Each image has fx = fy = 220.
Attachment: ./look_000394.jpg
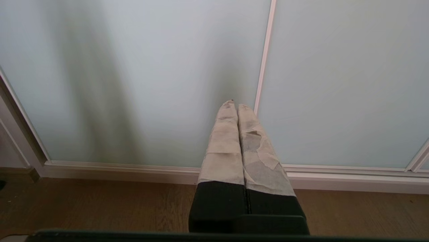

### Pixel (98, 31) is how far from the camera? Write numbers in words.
fifty-nine centimetres

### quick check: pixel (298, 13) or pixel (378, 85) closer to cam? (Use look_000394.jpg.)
pixel (298, 13)

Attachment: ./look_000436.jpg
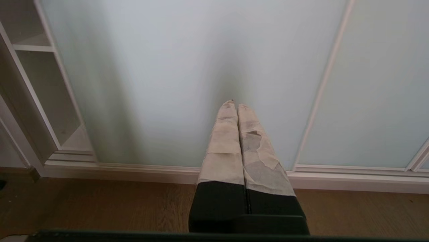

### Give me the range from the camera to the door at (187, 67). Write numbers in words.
sixty-five centimetres

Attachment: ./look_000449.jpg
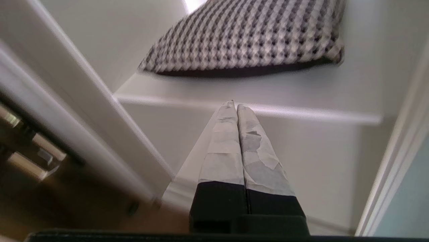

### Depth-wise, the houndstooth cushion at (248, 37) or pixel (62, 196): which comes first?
the houndstooth cushion at (248, 37)

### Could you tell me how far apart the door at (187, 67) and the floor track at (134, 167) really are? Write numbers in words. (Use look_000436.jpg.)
fifty centimetres

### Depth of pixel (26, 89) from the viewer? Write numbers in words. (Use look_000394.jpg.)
seventy-one centimetres

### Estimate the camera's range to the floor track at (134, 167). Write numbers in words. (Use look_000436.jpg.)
ninety centimetres

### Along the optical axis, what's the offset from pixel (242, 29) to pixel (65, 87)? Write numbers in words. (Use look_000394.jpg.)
twelve centimetres

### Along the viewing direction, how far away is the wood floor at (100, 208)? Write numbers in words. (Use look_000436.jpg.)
eighty-two centimetres

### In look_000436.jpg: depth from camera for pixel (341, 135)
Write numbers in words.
seventy-eight centimetres

